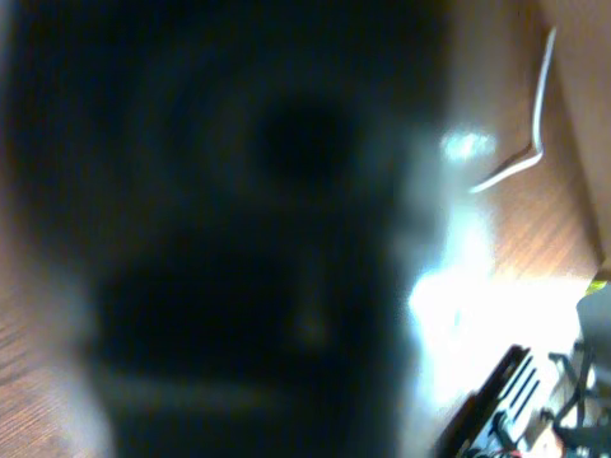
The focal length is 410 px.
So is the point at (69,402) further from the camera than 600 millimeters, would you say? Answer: No
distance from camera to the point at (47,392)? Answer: Roughly 256 millimeters
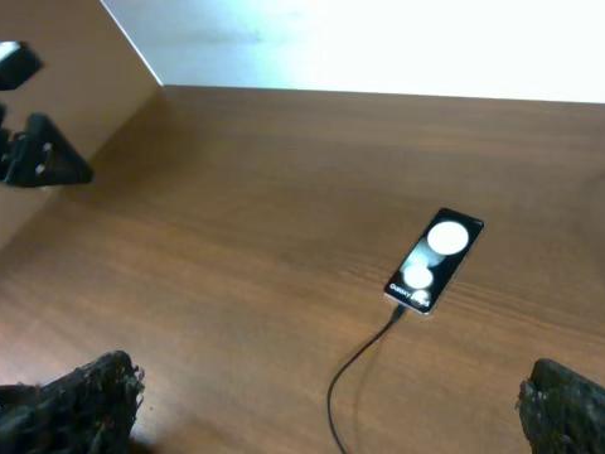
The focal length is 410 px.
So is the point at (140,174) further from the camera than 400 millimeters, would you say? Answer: Yes
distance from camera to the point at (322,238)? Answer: Roughly 651 millimeters
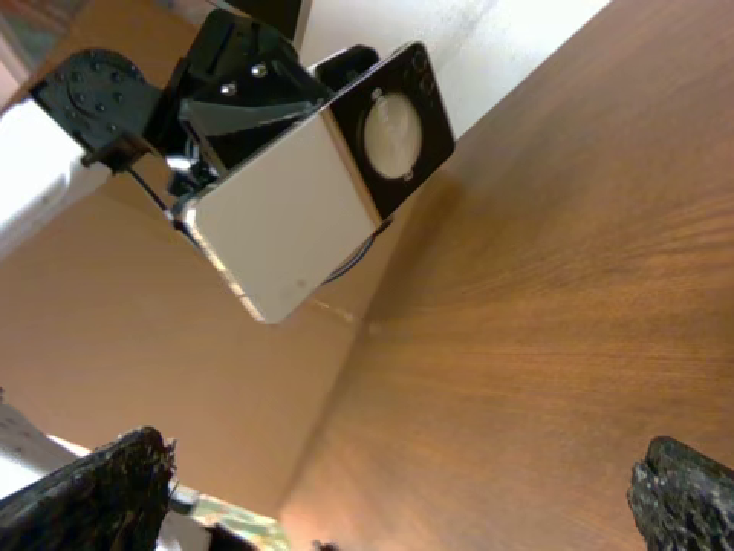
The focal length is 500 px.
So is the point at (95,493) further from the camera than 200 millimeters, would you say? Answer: No
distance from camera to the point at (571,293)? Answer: Roughly 388 millimeters
